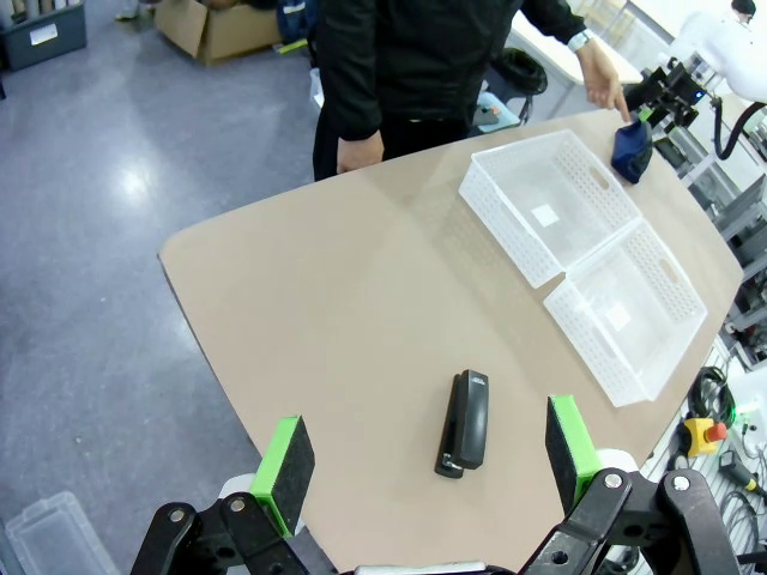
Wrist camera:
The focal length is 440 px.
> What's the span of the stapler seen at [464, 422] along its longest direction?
about 12 cm
